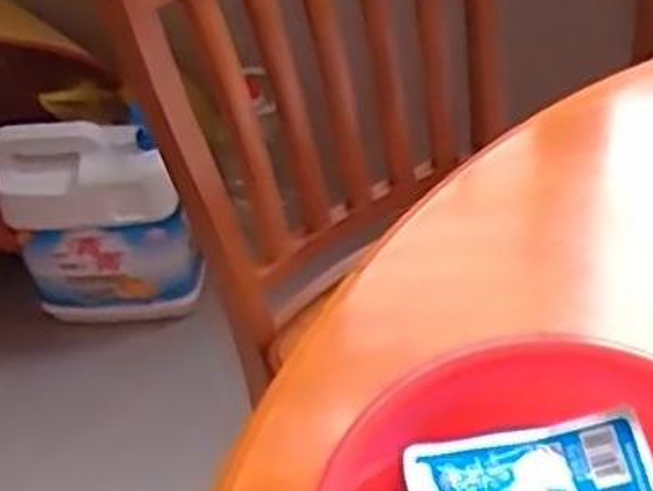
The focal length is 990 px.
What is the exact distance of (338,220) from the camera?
108.7 centimetres

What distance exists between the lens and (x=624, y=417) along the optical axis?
0.521 metres

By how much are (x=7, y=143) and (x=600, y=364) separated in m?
1.130

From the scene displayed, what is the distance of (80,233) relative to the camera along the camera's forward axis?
1495 mm

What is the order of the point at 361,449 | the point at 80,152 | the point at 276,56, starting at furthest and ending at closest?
the point at 80,152
the point at 276,56
the point at 361,449

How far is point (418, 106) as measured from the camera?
108.1 centimetres

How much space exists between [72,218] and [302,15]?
25.59 inches

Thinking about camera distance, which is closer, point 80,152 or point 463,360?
point 463,360

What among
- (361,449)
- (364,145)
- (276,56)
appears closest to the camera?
(361,449)

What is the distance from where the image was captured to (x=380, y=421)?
521 mm

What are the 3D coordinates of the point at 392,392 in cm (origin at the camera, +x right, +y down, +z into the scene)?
(3.5, 7.8, 52.6)

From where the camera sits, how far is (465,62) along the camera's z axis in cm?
108.1

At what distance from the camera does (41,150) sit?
1473 mm

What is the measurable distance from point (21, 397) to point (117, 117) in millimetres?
494

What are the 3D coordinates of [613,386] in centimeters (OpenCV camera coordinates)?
(15.3, 7.5, 52.1)

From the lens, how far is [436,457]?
52.2 centimetres

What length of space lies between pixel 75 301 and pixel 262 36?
76.8cm

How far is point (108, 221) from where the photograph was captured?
58.36 inches

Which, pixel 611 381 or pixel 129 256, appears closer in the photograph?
pixel 611 381

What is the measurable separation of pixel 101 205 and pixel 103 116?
0.503 ft

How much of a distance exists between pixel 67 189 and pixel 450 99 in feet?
2.113

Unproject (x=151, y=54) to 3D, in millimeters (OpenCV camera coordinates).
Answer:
(-135, -148, 788)

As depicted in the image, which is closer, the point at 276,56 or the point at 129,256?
the point at 276,56
